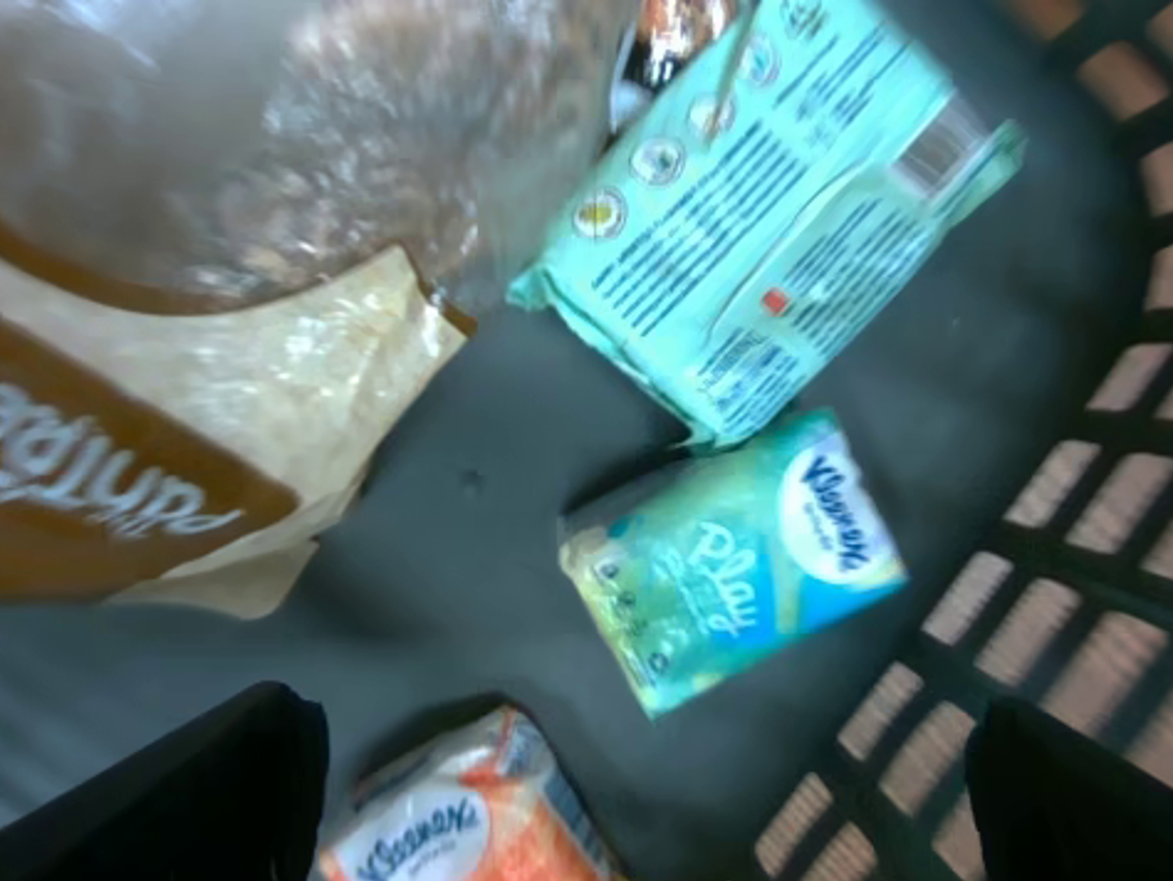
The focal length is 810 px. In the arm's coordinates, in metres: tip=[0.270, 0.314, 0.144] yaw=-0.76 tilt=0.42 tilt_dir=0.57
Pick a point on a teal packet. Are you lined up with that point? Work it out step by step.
Teal packet: at (731, 555)
Where the gripper would land: (595, 574)
Offset right in the picture ≈ 0.031 m
Offset up in the picture ≈ 0.003 m
Picture right, in the arm's axes = (cos(yaw), sin(yaw)) = (cos(-0.76), sin(-0.76)) = (0.725, -0.689)
Picture up, in the arm's axes = (-sin(yaw), cos(yaw)) = (0.689, 0.725)
Move = offset right · picture right + offset up · picture up = 0.031 · (0.725, -0.689) + 0.003 · (0.689, 0.725) = (0.025, -0.019) m
Target = tip + move = (0.270, 0.314) + (0.025, -0.019) = (0.295, 0.295) m
Length of the move = √(0.025² + (-0.019)²) = 0.031 m
Lined up (within 0.02 m)? 0.031 ≥ 0.02, so no
